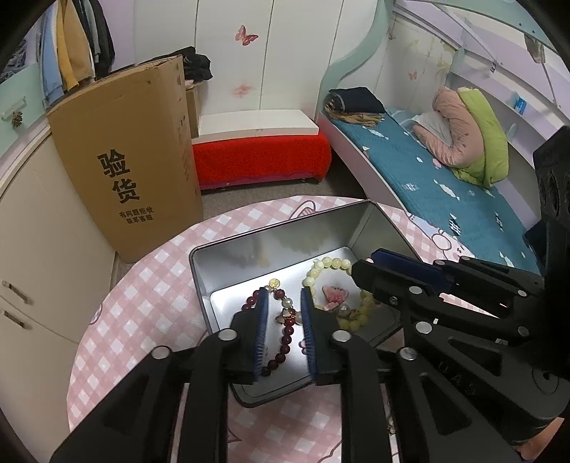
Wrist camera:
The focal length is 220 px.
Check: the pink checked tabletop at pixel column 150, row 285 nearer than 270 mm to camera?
Yep.
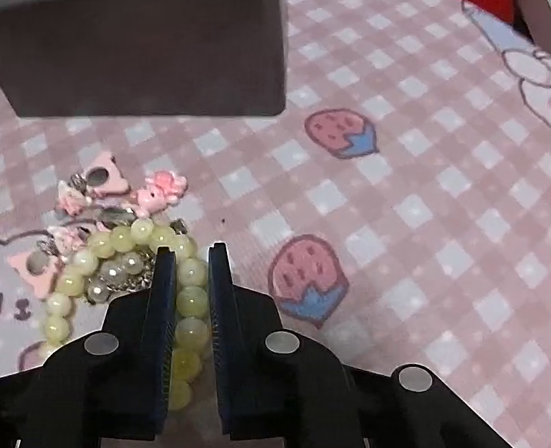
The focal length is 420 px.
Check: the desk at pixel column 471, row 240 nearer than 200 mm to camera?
Yep.
